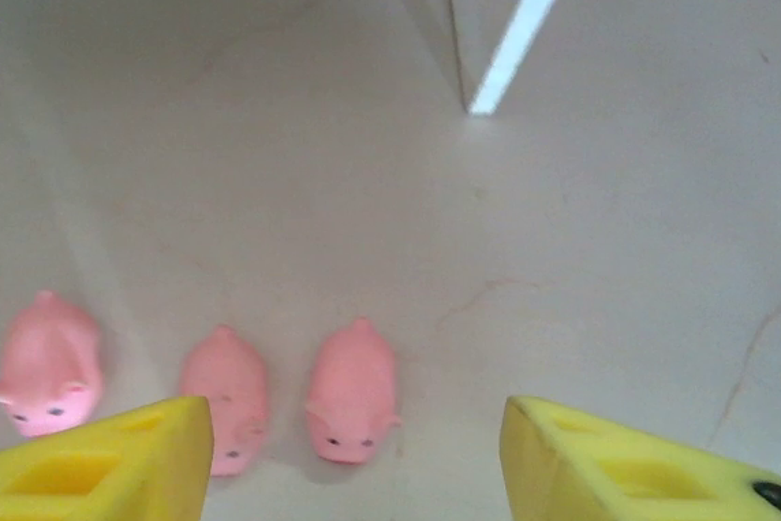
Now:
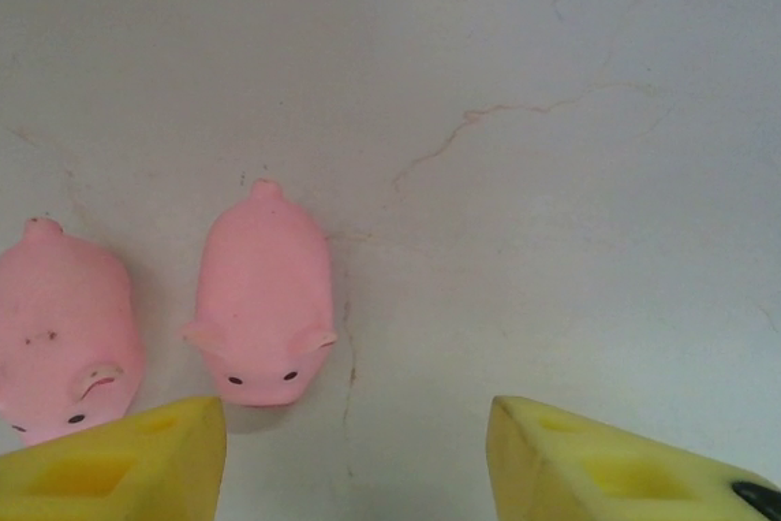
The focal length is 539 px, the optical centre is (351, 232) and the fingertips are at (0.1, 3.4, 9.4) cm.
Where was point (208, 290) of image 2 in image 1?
[322, 381]
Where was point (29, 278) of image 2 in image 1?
[215, 361]
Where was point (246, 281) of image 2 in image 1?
[348, 378]
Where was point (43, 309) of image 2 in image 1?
[223, 381]
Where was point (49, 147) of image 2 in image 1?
[217, 276]
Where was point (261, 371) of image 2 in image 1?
[351, 437]
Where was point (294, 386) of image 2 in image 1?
[369, 450]
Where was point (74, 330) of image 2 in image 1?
[240, 397]
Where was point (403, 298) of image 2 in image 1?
[439, 401]
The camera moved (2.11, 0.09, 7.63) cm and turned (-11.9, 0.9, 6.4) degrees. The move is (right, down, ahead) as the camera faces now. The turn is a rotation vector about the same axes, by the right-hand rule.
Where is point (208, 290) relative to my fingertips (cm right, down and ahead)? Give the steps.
Match in image 1: (322, 381)
Lens distortion: small
With the camera's turn undone = (322, 381) rotated by (11.9, -0.9, -6.4) degrees = (325, 268)
Parallax in x = 325 - 208 = 117 px
Pixels from centre = 325 - 351 = -26 px
Depth = (focal length · move right - pixels from centre · move ahead) / parallax = (539 · 2.11 - (-26) · 7.63) / 117 = (1137.29 - (-198.38)) / 117 = 1335.67 / 117 = 11.4 cm
Right of the camera = (x - centre x) · depth / focal length = (208 - 351) · 11.4 / 539 = -3.0 cm
Down from the camera = (y - centre y) · depth / focal length = (290 - 232) · 11.4 / 539 = 1.2 cm
Offset = (right, down, depth) - fingertips = (-3.0, 1.2, 11.4) - (0.1, 3.4, 9.4) = (-3.1, -2.2, 2.0) cm
Between the fingers? no
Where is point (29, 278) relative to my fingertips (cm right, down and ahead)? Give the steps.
Match in image 1: (215, 361)
Lens distortion: small
With the camera's turn undone = (215, 361) rotated by (11.9, -0.9, -6.4) degrees = (219, 261)
Parallax in x = 219 - 29 = 190 px
Pixels from centre = 219 - 351 = -132 px
Depth = (focal length · move right - pixels from centre · move ahead) / parallax = (539 · 2.11 - (-132) · 7.63) / 190 = (1137.29 - (-1007.16)) / 190 = 2144.45 / 190 = 11.3 cm
Right of the camera = (x - centre x) · depth / focal length = (29 - 351) · 11.3 / 539 = -6.8 cm
Down from the camera = (y - centre y) · depth / focal length = (278 - 232) · 11.3 / 539 = 1.0 cm
Offset = (right, down, depth) - fingertips = (-6.8, 1.0, 11.3) - (0.1, 3.4, 9.4) = (-6.9, -2.4, 1.9) cm
Between the fingers? no
